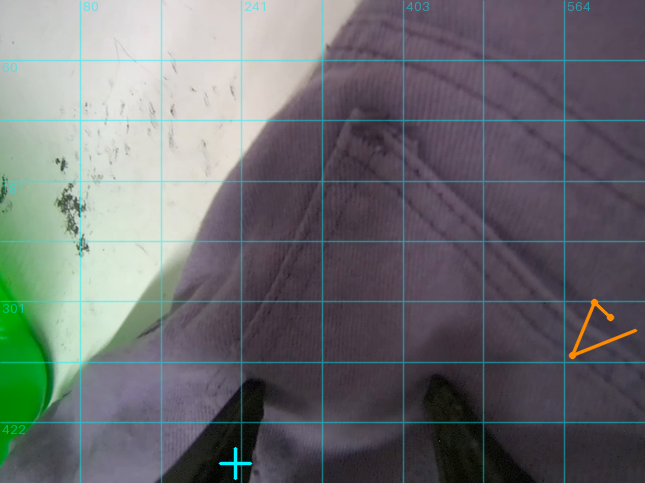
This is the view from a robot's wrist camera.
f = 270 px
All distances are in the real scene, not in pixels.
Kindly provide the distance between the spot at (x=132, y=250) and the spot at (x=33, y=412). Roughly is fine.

5 in

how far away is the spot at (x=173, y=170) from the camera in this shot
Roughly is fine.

6 in

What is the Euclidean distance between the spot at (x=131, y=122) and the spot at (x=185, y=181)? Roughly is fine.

2 in

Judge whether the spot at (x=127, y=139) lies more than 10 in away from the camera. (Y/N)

N

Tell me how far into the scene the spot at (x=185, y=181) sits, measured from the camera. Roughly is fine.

6 in

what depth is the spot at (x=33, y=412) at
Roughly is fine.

7 in

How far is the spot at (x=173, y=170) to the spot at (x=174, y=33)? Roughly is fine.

3 in

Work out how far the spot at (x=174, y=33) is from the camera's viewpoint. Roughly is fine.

6 in

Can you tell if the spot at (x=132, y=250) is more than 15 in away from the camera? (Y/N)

N

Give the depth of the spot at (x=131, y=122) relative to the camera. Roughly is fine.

7 in

